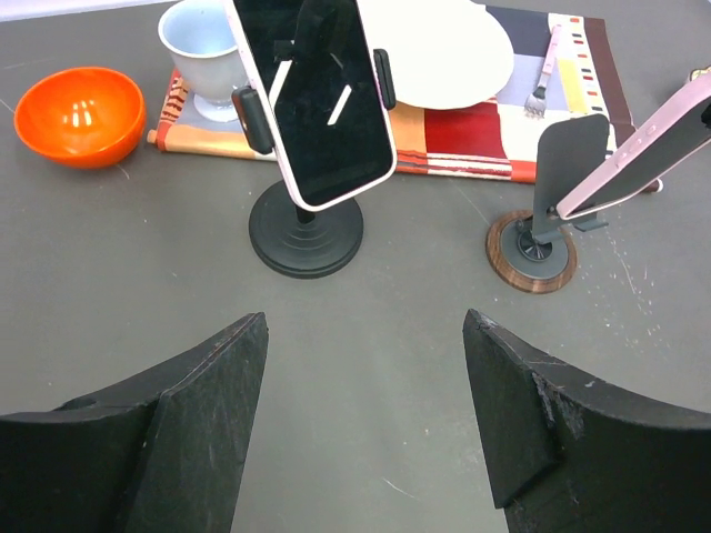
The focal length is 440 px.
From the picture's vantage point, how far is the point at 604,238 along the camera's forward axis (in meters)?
0.461

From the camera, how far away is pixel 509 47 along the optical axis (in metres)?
0.520

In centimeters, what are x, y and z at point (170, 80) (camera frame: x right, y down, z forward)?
(-22.1, -21.7, 49.9)

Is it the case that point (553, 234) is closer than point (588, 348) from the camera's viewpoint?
Yes

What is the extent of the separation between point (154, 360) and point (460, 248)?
30.3cm

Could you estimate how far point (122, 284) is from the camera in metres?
0.395

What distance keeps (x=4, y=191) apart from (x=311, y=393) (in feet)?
1.201

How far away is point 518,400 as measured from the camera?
0.094m

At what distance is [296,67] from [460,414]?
0.297 metres

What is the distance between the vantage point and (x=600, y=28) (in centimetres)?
61.4

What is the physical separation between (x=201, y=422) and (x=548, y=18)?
716 mm

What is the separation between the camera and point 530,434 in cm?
8.8

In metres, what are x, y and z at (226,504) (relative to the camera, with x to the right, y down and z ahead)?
(-0.034, 0.059, 0.107)

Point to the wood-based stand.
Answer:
(533,250)

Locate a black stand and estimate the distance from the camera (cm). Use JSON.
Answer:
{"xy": [306, 228], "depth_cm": 41.4}

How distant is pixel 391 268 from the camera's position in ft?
1.394

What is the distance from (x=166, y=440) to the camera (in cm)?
7.6

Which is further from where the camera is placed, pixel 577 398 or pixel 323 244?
pixel 323 244

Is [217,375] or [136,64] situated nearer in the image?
[217,375]
